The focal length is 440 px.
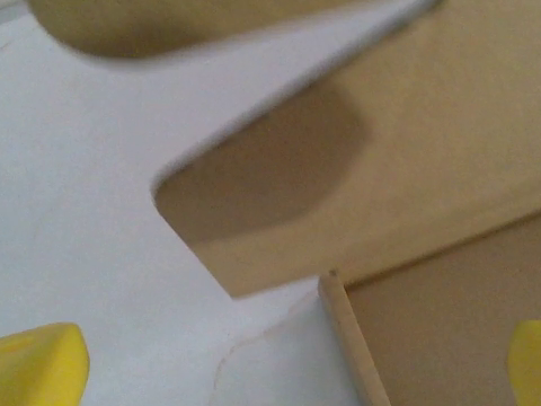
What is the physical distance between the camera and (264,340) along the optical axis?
24.4cm

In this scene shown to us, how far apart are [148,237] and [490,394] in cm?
20.6

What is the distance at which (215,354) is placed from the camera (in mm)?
243

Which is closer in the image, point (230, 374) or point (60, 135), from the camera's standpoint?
point (230, 374)

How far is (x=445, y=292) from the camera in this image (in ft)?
0.81

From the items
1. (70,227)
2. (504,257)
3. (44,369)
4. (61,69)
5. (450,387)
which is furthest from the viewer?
(61,69)

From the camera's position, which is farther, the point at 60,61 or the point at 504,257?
the point at 60,61

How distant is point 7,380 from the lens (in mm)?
74

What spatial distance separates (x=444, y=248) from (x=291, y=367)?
10.8 cm

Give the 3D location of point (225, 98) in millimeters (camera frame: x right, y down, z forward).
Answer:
(-30, -71, 301)

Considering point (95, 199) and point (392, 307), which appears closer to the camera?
point (392, 307)

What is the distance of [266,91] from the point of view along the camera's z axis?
0.987 ft

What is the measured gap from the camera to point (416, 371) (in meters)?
0.23

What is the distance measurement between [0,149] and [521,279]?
1.096 feet

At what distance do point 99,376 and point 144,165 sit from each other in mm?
124

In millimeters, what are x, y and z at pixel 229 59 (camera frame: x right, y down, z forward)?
(-29, -103, 313)

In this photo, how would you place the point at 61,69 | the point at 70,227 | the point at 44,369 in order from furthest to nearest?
the point at 61,69 → the point at 70,227 → the point at 44,369

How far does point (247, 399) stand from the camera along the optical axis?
235 mm

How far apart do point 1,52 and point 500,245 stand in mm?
367

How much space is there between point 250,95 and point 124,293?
5.87 inches

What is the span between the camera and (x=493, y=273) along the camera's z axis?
0.25 metres

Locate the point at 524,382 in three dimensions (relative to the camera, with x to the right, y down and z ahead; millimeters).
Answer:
(51, 36, 89)

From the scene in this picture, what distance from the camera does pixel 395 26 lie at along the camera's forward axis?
0.06m
